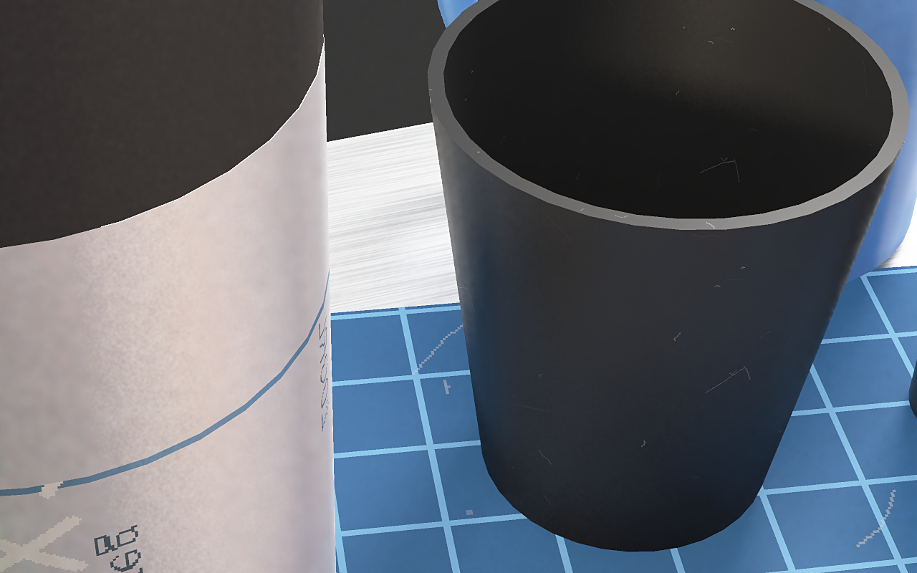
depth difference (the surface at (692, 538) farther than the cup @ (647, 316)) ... 55 mm
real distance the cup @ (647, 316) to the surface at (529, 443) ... 52 mm
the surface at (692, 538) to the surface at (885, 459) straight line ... 52 mm
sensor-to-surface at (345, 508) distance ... 385 mm
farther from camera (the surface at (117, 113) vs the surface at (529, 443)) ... The surface at (529, 443)
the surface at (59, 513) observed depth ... 231 mm
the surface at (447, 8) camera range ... 453 mm
